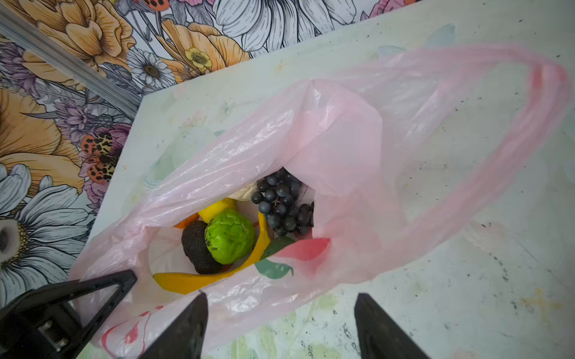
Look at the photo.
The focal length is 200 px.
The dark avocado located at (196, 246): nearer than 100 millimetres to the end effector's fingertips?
No
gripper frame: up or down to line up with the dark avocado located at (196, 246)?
Down
